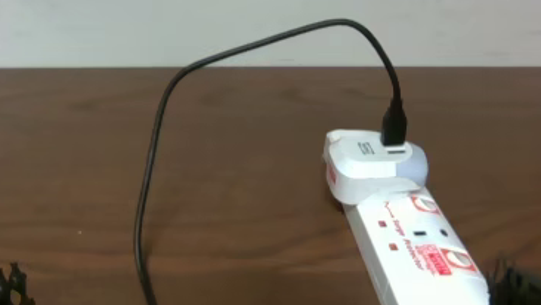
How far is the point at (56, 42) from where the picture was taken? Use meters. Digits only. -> 0.579
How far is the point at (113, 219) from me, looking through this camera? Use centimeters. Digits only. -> 36.0
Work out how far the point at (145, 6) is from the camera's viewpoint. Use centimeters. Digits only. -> 56.9
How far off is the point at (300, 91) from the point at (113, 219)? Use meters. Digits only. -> 0.282
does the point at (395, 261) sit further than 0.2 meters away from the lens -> yes
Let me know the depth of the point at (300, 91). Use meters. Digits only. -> 0.562
